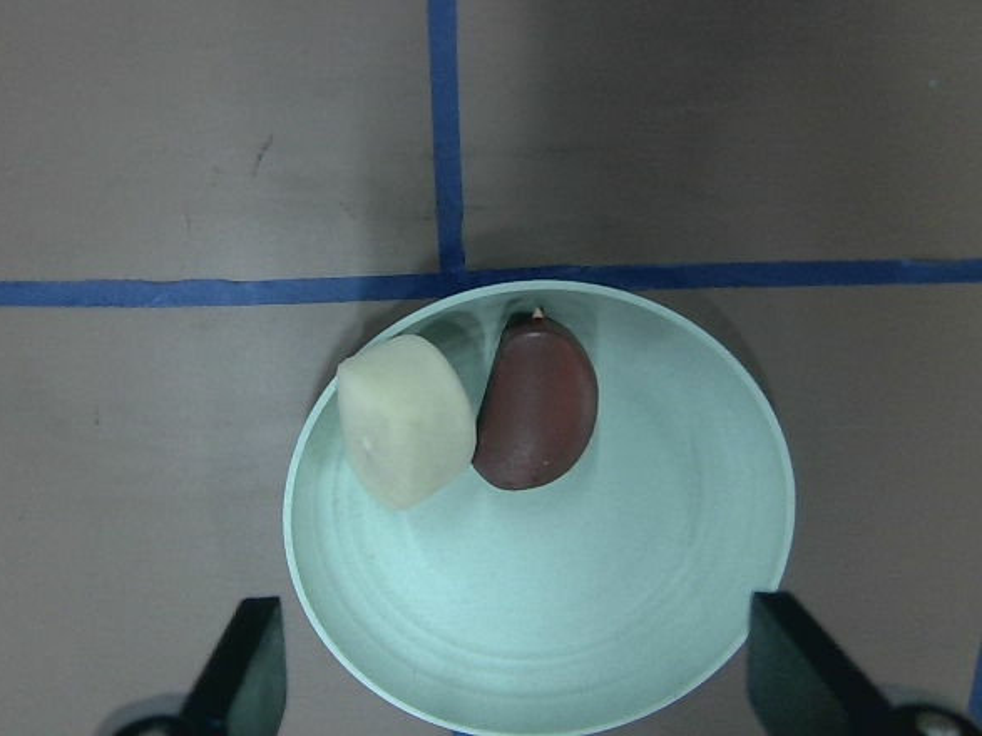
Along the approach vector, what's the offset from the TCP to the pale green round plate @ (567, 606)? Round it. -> ~7 in.
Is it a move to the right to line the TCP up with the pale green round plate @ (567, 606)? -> Yep.
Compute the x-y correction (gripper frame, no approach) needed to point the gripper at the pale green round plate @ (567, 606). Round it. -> Right 1 in, then down 3 in.
